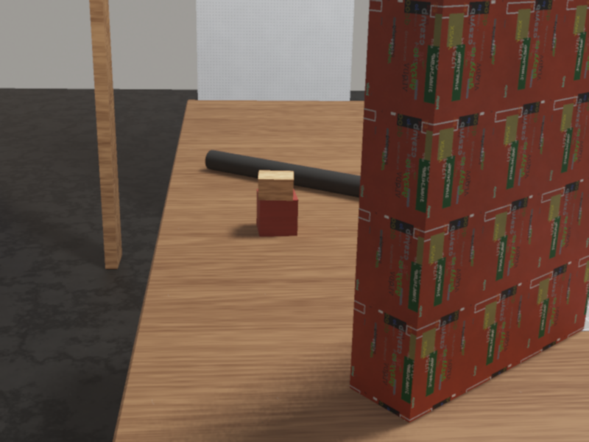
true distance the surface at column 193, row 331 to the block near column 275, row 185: 219mm
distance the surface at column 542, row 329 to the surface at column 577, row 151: 129mm
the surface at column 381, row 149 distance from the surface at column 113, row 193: 1905mm
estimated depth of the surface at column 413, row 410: 487mm
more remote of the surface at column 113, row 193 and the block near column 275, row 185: the surface at column 113, row 193
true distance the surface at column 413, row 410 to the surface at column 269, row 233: 333mm
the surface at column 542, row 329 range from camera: 569mm
